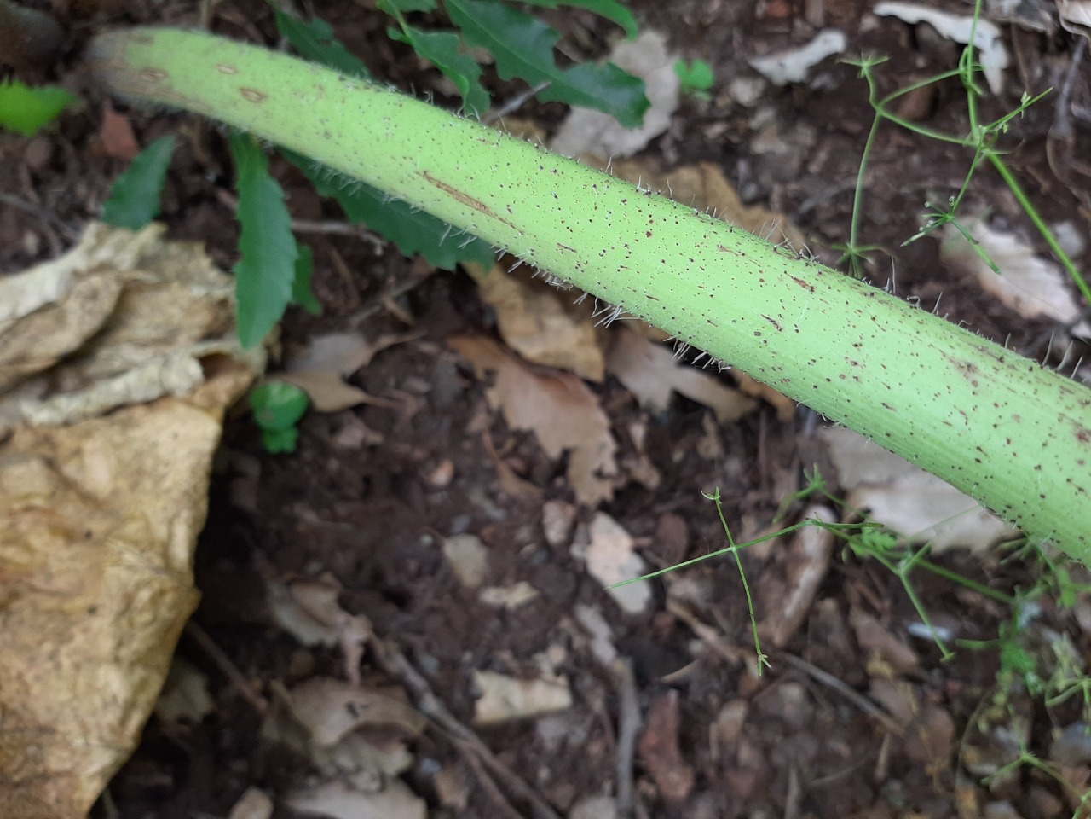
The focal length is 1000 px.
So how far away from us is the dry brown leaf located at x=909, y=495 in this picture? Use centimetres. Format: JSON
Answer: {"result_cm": 28}
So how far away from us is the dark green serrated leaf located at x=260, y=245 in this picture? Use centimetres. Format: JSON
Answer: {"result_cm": 26}
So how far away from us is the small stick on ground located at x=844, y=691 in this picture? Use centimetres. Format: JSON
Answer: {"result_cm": 27}
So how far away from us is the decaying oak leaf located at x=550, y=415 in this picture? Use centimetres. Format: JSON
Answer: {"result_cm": 30}
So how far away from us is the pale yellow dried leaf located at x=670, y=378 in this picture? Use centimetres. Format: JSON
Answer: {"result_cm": 30}
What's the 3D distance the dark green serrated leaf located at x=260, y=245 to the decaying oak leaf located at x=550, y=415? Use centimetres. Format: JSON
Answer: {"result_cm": 10}
